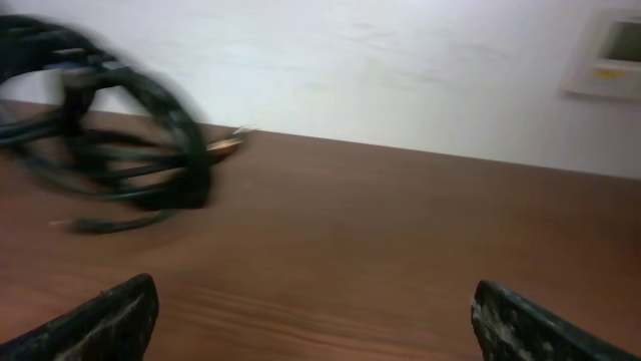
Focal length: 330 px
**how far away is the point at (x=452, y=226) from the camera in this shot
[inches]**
16.6

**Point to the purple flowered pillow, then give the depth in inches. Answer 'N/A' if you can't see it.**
N/A

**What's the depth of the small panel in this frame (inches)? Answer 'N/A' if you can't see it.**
19.5

